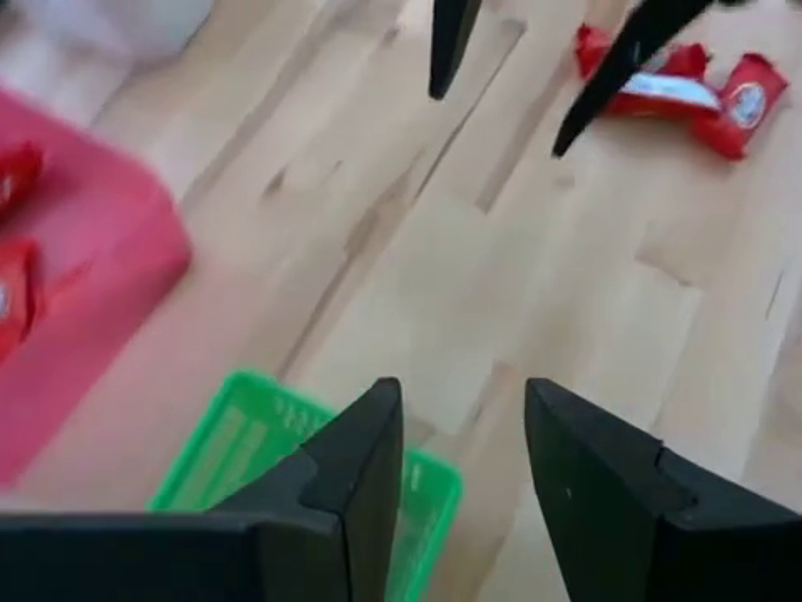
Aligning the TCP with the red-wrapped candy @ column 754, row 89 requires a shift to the right.
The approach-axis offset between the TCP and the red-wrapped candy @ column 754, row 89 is 0.271 metres.
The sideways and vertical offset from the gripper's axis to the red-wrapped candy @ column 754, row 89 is 0.204 metres right and 0.068 metres up.
